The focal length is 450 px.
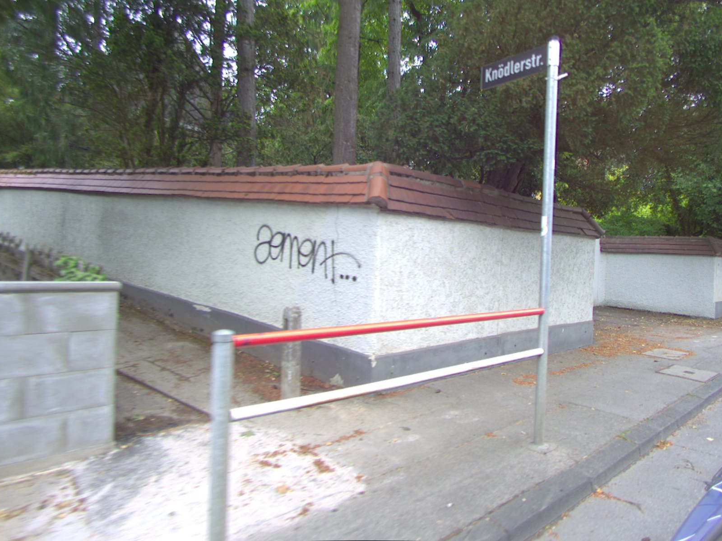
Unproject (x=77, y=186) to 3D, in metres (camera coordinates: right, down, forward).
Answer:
(-5.30, -1.51, 8.41)

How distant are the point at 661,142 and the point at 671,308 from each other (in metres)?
8.73

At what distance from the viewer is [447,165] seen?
542 cm

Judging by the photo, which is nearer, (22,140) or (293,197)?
(293,197)

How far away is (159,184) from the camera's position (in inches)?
265

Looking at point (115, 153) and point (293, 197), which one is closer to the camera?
point (293, 197)

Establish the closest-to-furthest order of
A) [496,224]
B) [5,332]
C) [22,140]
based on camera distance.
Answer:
[5,332] → [496,224] → [22,140]

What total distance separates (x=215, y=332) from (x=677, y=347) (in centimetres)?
741

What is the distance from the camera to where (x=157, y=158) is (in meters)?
7.57

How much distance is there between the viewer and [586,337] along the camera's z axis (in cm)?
742

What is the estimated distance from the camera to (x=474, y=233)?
211 inches

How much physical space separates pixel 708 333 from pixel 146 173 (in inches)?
453

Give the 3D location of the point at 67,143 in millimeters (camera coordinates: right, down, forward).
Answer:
(-7428, -3094, 11378)

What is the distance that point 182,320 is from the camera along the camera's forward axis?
6.47 meters

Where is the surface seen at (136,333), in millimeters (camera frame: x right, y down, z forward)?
(-2966, 797, 5958)

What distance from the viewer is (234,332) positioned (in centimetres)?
569

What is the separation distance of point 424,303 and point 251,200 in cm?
244

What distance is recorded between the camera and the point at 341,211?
460 centimetres

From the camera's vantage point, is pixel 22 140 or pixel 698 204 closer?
pixel 22 140

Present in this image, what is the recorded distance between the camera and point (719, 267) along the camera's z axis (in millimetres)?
12934

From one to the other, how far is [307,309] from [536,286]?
342cm

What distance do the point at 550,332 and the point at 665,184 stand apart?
13.8 m

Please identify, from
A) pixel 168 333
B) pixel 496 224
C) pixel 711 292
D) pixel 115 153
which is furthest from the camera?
pixel 711 292
